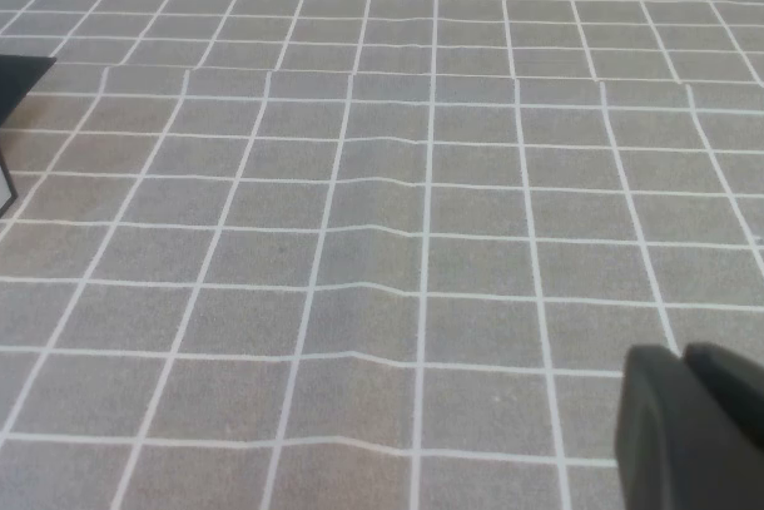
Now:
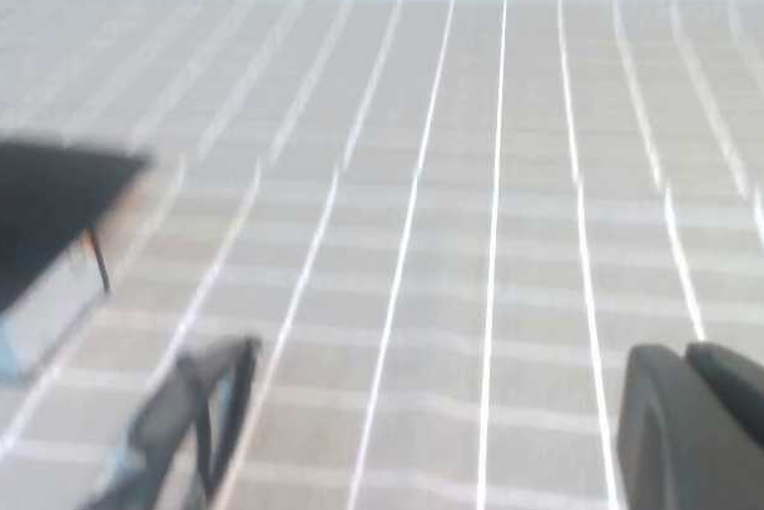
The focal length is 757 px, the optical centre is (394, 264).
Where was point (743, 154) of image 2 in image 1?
[677, 42]
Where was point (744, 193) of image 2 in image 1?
[677, 80]
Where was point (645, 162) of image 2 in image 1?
[581, 53]
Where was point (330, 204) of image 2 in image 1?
[263, 104]
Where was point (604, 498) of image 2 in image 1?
[539, 366]
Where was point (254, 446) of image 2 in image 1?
[194, 338]
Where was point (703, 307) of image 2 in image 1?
[635, 188]
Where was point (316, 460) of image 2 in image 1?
[257, 348]
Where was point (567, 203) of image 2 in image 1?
[504, 95]
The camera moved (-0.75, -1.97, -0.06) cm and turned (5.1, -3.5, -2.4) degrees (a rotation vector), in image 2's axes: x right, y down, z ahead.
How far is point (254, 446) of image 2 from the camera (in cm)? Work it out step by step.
In image 1: (194, 338)
Lens distortion: small
Without the rotation = (194, 338) rotated by (-5.1, 3.5, 2.4) degrees = (236, 398)
Disparity in y = 398 - 446 = -48 px
Pixels from centre = 398 - 264 = 134 px
Depth = (focal length * move down - pixels from centre * move ahead) / disparity = (757 * (-1.97) - 134 * (-0.06)) / (-48) = (-1491.29 - (-8.04)) / (-48) = -1483.25 / (-48) = 30.9 cm
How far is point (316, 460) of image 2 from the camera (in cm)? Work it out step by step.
In image 1: (257, 348)
Lens distortion: small
Without the rotation = (257, 348) rotated by (-5.1, 3.5, 2.4) degrees = (298, 411)
Disparity in y = 411 - 460 = -49 px
Pixels from centre = 411 - 264 = 147 px
Depth = (focal length * move down - pixels from centre * move ahead) / disparity = (757 * (-1.97) - 147 * (-0.06)) / (-49) = (-1491.29 - (-8.82)) / (-49) = -1482.47 / (-49) = 30.3 cm
